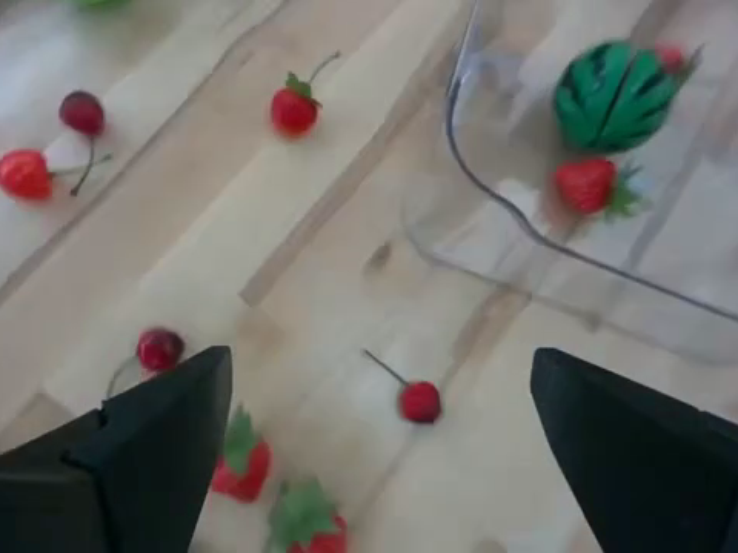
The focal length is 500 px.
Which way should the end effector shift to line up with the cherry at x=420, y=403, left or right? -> right
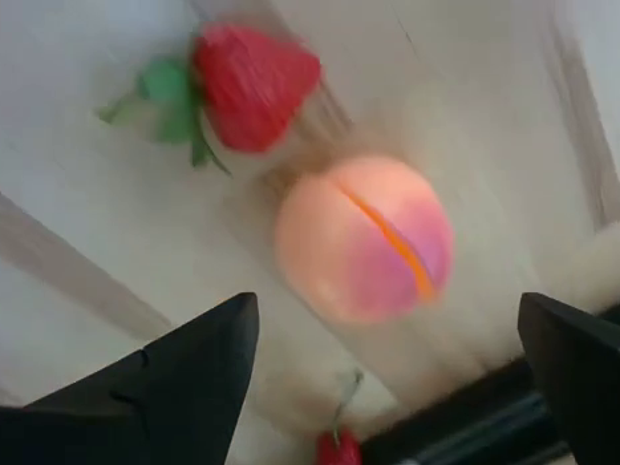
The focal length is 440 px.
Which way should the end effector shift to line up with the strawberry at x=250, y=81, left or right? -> left
